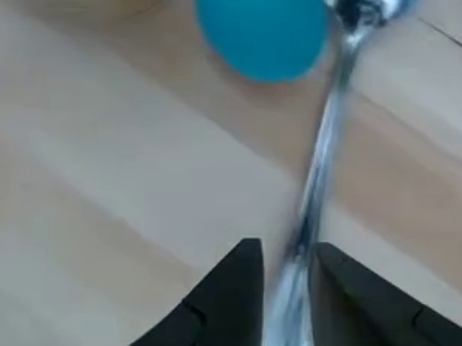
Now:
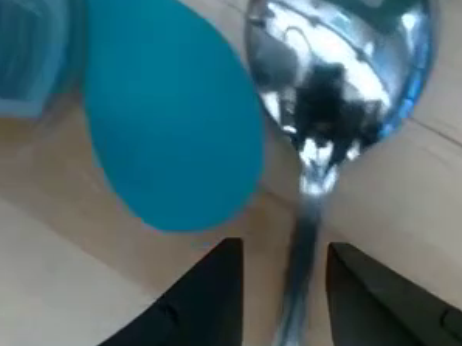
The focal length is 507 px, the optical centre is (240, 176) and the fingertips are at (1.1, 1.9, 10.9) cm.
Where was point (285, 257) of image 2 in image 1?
[317, 117]
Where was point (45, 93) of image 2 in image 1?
out of view
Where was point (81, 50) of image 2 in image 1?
out of view
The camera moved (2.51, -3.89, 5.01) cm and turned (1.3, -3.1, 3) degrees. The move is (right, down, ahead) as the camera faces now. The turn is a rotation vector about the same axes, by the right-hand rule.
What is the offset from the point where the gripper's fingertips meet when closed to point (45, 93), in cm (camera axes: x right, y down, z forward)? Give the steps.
In image 1: out of view, so can't triangulate
Depth ≈ 9.6 cm
Right of the camera = (x − centre x) × depth ÷ focal length = (45 − 240) × 9.6 ÷ 507 = -3.7 cm
Down from the camera = (y − centre y) × depth ÷ focal length = (93 − 176) × 9.6 ÷ 507 = -1.6 cm
From the fingertips = (right, down, depth) − fingertips = (-3.7, -1.6, 9.6) − (1.1, 1.9, 10.9) = (-4.8, -3.5, -1.3) cm
Between the fingers? no
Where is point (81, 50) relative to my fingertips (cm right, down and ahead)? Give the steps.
In image 1: out of view, so can't triangulate
Depth ≈ 10.9 cm
Right of the camera = (x − centre x) × depth ÷ focal length = (81 − 240) × 10.9 ÷ 507 = -3.4 cm
Down from the camera = (y − centre y) × depth ÷ focal length = (50 − 176) × 10.9 ÷ 507 = -2.7 cm
From the fingertips = (right, down, depth) − fingertips = (-3.4, -2.7, 10.9) − (1.1, 1.9, 10.9) = (-4.5, -4.6, 0.0) cm
Between the fingers? no
